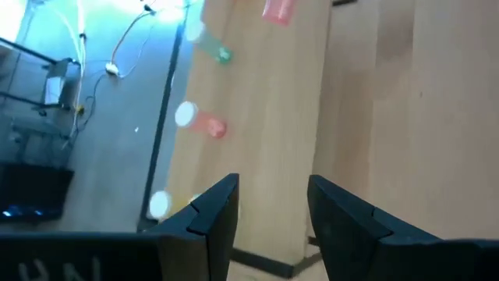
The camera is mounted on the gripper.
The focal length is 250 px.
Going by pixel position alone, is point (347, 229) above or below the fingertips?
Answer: below
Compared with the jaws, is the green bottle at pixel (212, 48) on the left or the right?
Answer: left
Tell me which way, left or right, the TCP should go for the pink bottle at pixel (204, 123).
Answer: left
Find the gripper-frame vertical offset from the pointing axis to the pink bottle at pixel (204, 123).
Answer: down by 26mm
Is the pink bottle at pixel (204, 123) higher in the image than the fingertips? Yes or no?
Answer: yes
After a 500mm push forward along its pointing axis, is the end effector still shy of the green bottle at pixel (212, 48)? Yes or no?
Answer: no
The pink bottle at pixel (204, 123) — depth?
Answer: about 302mm
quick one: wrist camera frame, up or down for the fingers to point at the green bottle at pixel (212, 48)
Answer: up
